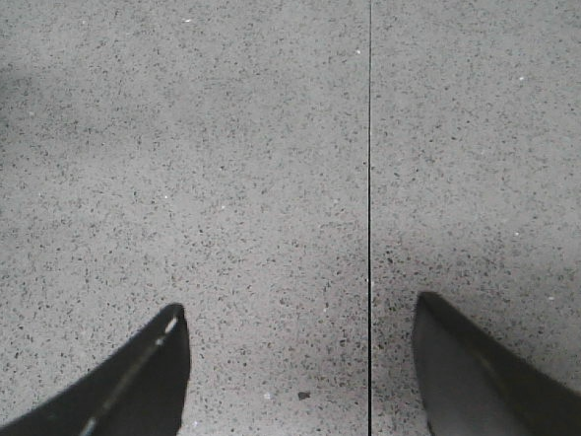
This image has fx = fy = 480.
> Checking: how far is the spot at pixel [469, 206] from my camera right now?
32.7 centimetres
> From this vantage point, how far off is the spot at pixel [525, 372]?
7.9 centimetres
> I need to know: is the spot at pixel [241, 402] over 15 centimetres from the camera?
yes
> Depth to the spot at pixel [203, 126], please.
37.3 centimetres
